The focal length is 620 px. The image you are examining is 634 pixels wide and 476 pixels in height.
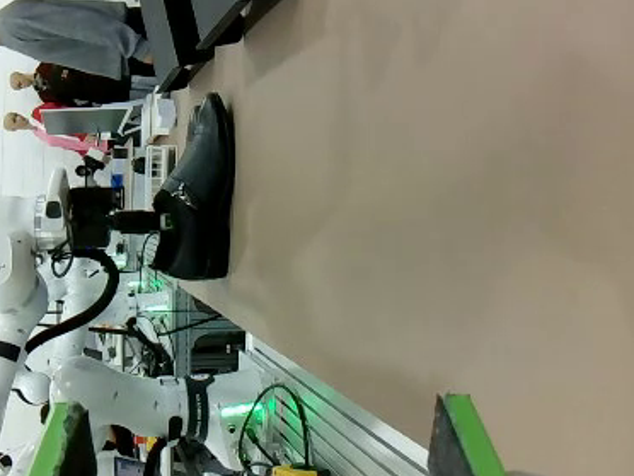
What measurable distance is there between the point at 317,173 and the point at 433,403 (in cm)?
26.6

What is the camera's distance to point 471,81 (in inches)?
14.08

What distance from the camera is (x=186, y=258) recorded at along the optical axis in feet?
2.803

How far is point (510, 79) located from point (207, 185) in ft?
1.908

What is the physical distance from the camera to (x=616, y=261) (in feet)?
0.838

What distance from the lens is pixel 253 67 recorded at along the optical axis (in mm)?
787

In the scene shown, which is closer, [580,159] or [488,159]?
[580,159]

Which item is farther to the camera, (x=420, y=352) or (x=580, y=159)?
(x=420, y=352)

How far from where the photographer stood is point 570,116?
0.926 feet

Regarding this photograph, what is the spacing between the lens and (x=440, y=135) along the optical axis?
39.1 cm

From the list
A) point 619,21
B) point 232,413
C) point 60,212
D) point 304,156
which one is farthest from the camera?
point 232,413

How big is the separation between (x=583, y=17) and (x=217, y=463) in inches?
50.53

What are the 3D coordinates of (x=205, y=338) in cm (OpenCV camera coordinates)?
(-39.0, 35.6, 213.2)

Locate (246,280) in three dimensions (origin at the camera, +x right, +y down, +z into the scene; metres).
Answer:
(-0.091, 0.055, 0.792)

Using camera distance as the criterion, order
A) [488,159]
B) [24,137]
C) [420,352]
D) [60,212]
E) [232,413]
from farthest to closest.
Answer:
[24,137], [232,413], [60,212], [420,352], [488,159]

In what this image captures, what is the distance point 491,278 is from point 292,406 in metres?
0.712

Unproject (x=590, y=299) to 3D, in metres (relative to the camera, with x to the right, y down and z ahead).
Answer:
(0.129, 0.028, 0.270)

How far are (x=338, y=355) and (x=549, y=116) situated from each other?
0.974ft

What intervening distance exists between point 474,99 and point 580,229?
114mm

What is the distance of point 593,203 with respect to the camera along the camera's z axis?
27.0 cm

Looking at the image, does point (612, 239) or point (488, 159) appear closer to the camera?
point (612, 239)

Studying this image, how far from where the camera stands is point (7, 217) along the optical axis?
0.811 metres

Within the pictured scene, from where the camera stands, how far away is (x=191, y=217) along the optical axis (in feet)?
2.746
